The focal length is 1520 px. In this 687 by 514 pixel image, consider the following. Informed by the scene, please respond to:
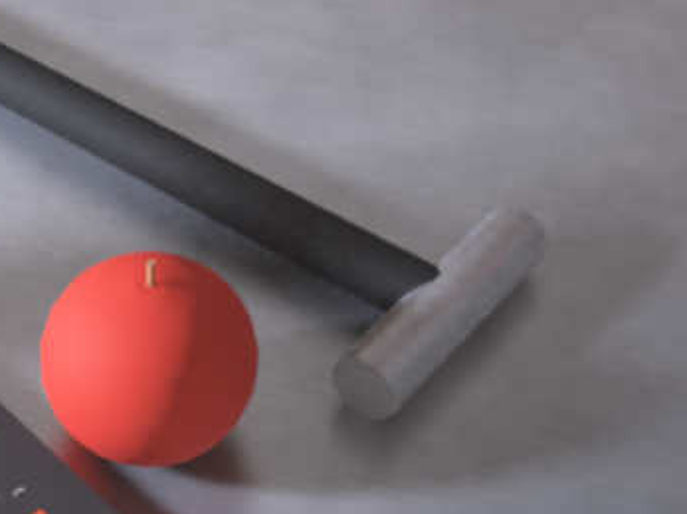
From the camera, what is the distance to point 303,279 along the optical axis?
0.604 meters

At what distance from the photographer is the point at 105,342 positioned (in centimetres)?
48.2

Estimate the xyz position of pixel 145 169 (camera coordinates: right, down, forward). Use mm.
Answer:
(-81, -36, 622)

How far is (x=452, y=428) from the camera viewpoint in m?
0.553

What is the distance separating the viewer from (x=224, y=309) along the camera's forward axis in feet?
1.638

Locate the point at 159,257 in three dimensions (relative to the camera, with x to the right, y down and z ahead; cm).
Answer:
(-6.2, 0.0, 50.8)

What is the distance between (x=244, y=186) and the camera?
605 mm

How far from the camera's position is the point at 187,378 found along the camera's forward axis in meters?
0.484

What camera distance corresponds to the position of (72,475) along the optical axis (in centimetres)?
50.5

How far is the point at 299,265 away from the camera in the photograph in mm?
602

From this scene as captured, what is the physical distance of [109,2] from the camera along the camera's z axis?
2.431 feet
